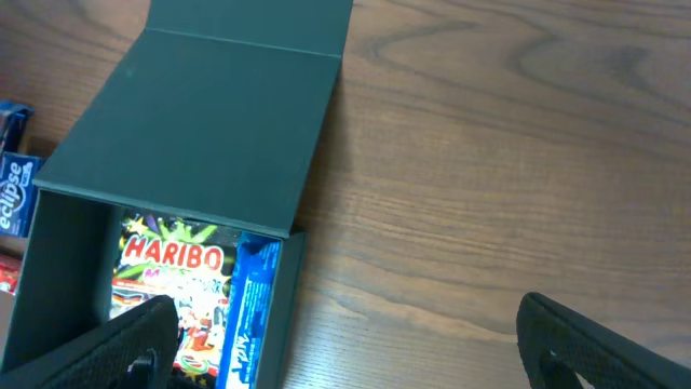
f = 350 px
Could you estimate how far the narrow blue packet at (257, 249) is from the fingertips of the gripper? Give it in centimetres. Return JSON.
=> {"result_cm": 20.9}
